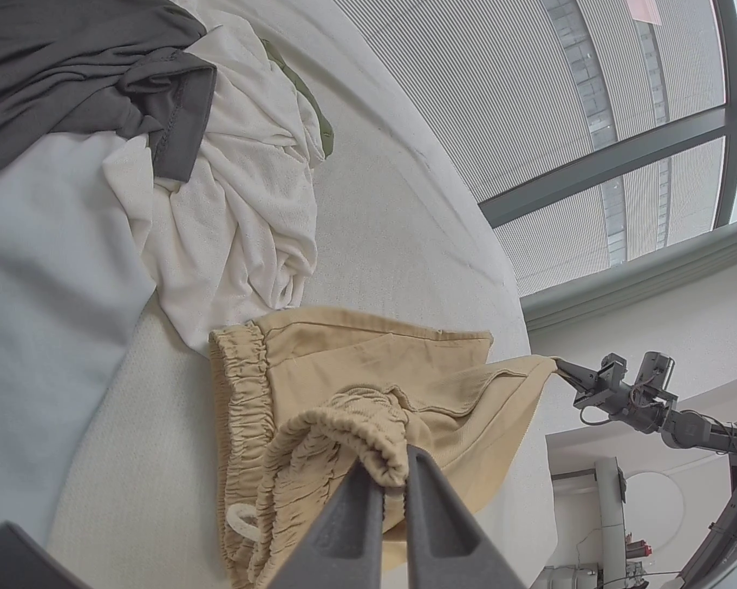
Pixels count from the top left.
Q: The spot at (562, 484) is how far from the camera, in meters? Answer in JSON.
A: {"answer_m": 1.710}
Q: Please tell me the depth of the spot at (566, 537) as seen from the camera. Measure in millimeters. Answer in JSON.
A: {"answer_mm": 1463}
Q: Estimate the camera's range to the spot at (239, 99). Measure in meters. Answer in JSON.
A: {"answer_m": 0.158}
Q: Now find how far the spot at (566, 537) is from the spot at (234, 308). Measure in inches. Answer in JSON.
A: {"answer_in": 113.5}
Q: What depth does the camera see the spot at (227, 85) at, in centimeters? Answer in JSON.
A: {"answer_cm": 15.2}
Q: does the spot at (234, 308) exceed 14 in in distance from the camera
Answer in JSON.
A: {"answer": false}
